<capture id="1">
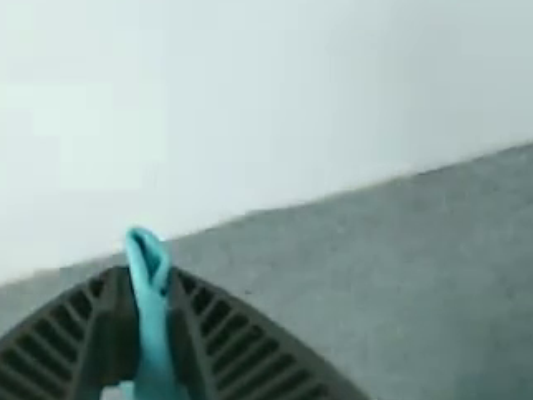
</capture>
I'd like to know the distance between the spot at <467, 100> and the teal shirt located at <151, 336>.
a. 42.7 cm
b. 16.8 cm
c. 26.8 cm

a. 42.7 cm

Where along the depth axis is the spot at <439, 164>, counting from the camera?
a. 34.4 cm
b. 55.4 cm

b. 55.4 cm

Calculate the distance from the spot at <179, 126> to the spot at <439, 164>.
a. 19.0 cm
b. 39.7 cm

a. 19.0 cm

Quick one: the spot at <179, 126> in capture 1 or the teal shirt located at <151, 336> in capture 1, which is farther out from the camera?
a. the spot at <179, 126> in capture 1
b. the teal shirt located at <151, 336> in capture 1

a. the spot at <179, 126> in capture 1

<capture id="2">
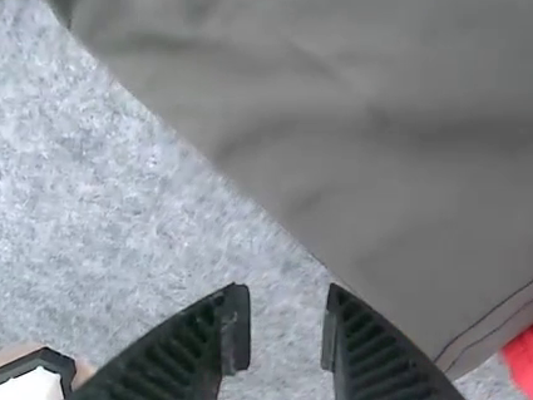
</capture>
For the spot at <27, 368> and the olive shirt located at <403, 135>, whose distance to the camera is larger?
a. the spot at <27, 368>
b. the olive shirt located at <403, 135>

a. the spot at <27, 368>

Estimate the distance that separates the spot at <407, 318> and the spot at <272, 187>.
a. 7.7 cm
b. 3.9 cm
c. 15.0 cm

a. 7.7 cm

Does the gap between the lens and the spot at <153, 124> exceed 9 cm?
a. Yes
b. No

a. Yes

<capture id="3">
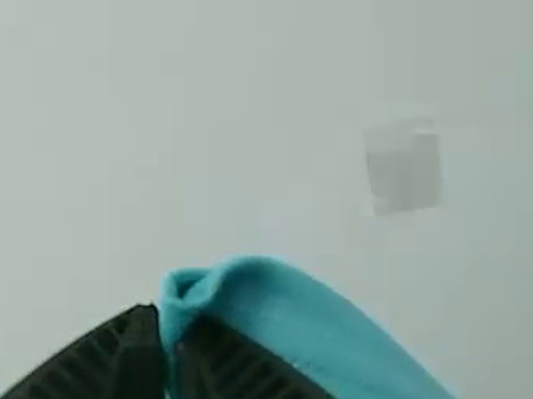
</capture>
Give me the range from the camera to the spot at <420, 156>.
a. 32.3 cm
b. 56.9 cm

b. 56.9 cm

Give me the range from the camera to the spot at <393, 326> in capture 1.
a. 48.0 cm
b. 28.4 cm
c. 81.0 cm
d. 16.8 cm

a. 48.0 cm

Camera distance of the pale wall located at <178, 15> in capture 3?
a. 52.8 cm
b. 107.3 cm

a. 52.8 cm

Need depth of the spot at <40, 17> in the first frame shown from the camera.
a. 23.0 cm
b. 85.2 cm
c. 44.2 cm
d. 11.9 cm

c. 44.2 cm

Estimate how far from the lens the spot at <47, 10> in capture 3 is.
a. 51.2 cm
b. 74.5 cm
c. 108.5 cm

a. 51.2 cm

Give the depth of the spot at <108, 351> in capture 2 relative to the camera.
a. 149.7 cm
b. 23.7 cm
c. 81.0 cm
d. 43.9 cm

b. 23.7 cm

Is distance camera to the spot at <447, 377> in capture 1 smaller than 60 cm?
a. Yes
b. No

a. Yes

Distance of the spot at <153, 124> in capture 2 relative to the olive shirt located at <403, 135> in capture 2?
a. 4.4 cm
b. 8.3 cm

b. 8.3 cm

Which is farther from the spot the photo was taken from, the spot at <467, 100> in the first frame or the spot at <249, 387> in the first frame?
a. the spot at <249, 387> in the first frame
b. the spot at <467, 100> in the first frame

b. the spot at <467, 100> in the first frame

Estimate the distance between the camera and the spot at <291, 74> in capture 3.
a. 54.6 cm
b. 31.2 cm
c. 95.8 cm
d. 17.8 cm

a. 54.6 cm

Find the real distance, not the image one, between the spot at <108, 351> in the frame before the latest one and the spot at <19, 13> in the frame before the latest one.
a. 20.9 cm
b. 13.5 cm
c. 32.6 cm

b. 13.5 cm

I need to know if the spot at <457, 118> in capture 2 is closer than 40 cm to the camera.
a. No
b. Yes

b. Yes

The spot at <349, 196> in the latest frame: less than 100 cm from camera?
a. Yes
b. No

a. Yes

